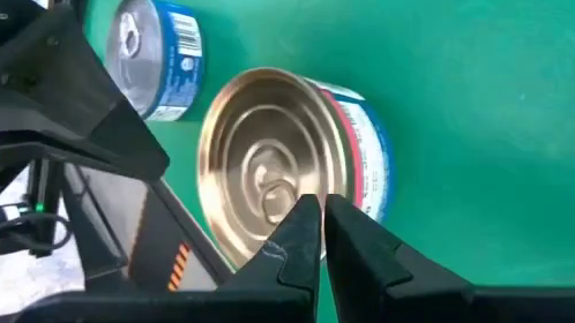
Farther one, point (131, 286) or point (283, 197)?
point (131, 286)

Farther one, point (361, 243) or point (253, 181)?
point (253, 181)

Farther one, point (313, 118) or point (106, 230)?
point (106, 230)

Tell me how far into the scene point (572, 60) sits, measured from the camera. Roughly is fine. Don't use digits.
twelve centimetres

